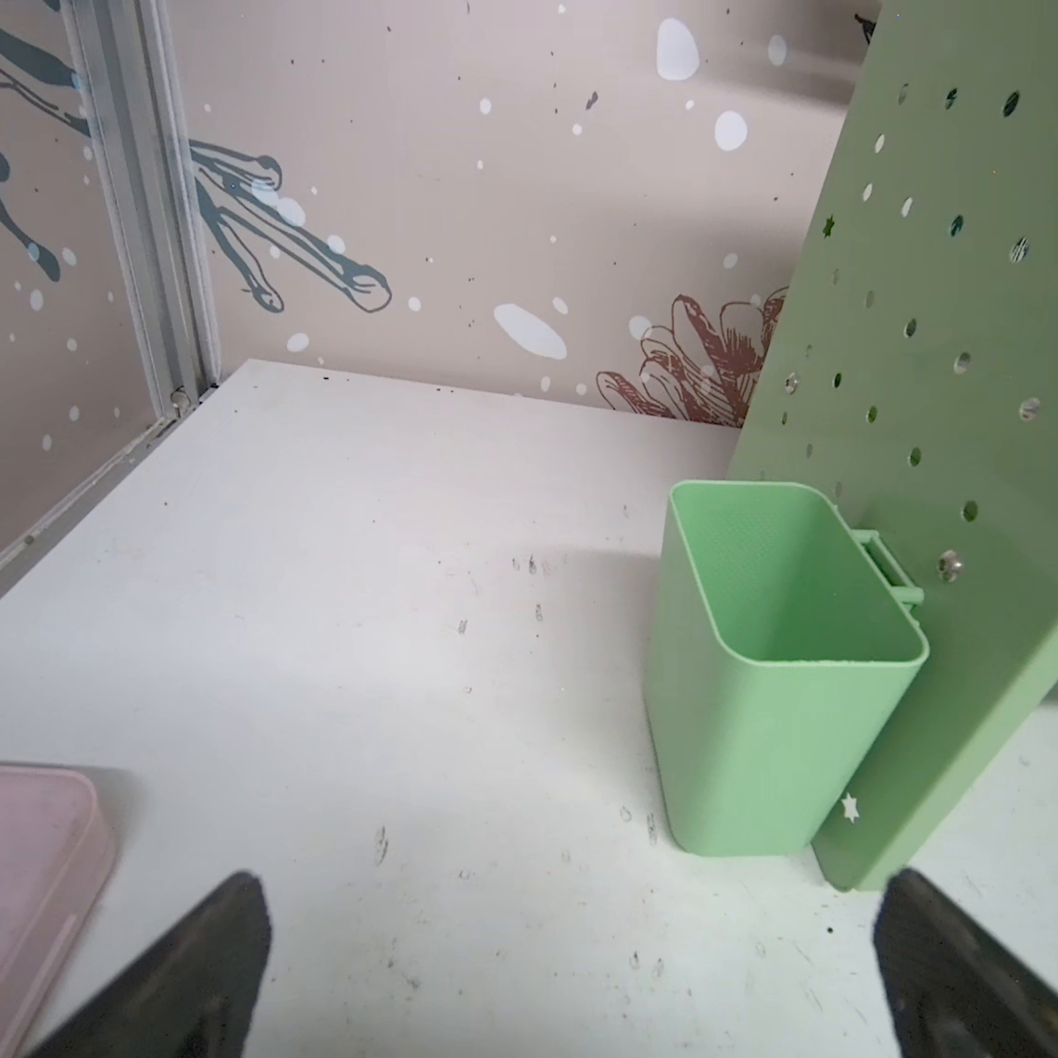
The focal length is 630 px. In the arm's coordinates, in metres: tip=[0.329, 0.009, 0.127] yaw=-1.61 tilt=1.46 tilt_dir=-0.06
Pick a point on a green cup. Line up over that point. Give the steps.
Green cup: pixel (771, 674)
Where the gripper would land: below the image
Error right in the image ≈ 0.059 m
Error up in the image ≈ 0.070 m
Image right, in the arm's axes = (cos(yaw), sin(yaw)) = (cos(-1.61), sin(-1.61)) = (-0.039, -0.999)
Image up, in the arm's axes = (-sin(yaw), cos(yaw)) = (0.999, -0.039)
Move = error right × image right + error up × image up = 0.059 × (-0.039, -0.999) + 0.070 × (0.999, -0.039) = (0.068, -0.062) m
Goal = tip + move = (0.329, 0.009) + (0.068, -0.062) = (0.397, -0.053) m
Length of the move = √(0.068² + (-0.062)²) = 0.092 m
Already lined up (within 0.02 m)? 0.092 ≥ 0.02, so no
